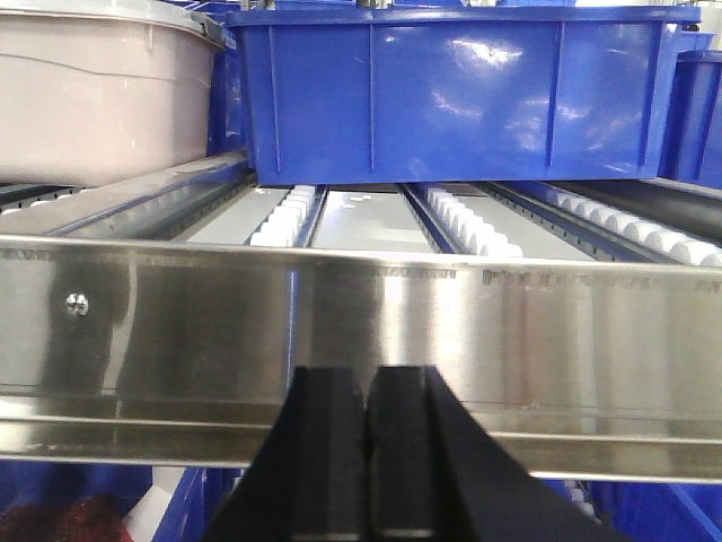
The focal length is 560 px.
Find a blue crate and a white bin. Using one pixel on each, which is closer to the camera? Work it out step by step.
Blue crate: at (451, 95), depth ≈ 57.4 cm
White bin: at (107, 102), depth ≈ 45.5 cm
Compare the depths: 45.5 < 57.4
Closer: white bin
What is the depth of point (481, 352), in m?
0.219
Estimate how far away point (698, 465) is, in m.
0.240
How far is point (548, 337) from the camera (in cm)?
21.9
